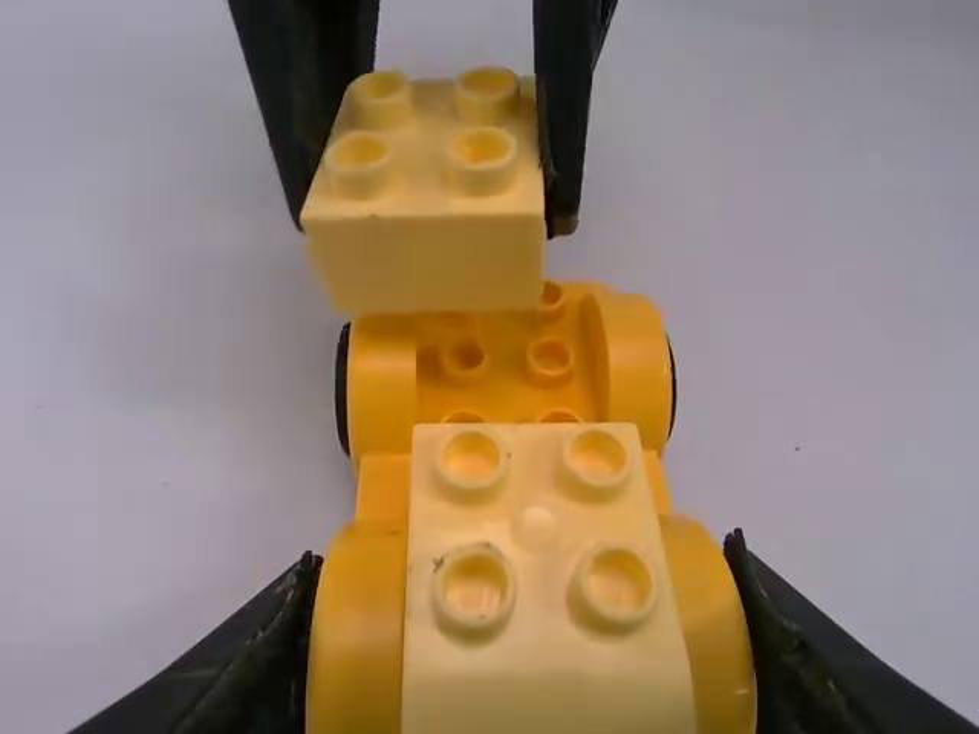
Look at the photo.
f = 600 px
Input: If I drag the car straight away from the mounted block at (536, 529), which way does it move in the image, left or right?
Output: Left
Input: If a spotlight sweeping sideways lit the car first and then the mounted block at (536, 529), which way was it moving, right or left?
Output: Right
